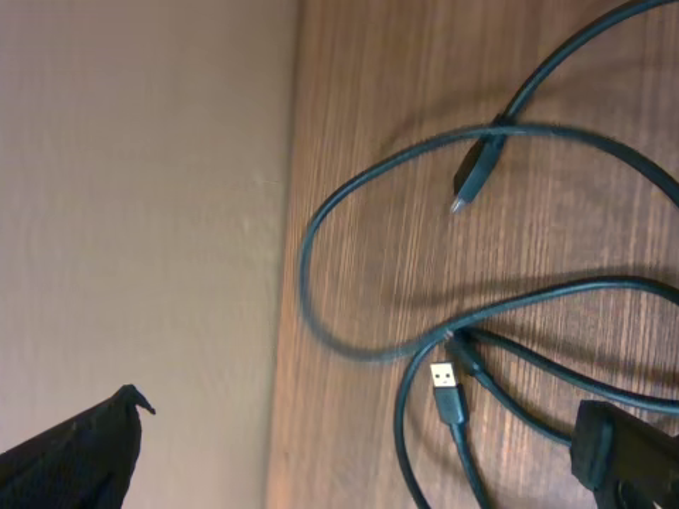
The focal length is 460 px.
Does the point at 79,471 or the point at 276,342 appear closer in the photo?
the point at 79,471

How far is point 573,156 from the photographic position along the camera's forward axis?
0.202 meters

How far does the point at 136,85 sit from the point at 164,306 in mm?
127

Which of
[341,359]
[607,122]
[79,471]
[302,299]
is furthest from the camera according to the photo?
[302,299]

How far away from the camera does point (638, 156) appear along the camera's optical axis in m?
0.181

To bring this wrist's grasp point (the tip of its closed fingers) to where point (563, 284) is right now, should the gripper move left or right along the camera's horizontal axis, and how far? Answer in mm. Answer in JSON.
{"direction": "right", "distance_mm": 95}

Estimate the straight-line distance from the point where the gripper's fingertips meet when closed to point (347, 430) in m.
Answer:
0.204

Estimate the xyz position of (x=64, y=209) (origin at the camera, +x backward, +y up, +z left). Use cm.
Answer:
(-24.0, 2.3, 14.0)

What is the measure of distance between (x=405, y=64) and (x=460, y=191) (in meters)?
0.096

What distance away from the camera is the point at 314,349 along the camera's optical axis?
311mm

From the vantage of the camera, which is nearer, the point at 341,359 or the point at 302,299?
the point at 341,359

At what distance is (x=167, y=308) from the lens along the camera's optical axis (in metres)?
0.282

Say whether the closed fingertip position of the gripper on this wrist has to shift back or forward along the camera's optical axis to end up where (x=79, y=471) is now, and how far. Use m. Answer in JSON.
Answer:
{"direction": "back", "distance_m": 0.017}

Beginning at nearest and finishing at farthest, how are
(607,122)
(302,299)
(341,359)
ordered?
1. (607,122)
2. (341,359)
3. (302,299)

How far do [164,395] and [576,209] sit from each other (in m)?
0.250

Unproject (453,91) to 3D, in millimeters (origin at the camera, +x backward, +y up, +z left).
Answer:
(-249, 90, -63)

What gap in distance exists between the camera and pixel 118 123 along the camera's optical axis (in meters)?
0.255

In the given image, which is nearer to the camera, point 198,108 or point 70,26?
point 70,26

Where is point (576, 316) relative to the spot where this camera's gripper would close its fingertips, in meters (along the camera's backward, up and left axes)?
(-0.101, 0.008, -0.100)

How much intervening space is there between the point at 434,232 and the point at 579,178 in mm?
78

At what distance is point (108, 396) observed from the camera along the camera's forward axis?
25.9 centimetres

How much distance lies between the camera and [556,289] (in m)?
0.200

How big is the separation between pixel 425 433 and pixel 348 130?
0.630ft

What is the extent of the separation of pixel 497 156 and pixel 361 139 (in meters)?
0.100

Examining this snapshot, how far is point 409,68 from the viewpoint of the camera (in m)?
0.272

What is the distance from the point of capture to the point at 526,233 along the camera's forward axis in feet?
0.703

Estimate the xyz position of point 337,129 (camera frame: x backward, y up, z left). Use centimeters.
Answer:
(-31.1, 8.5, 0.1)
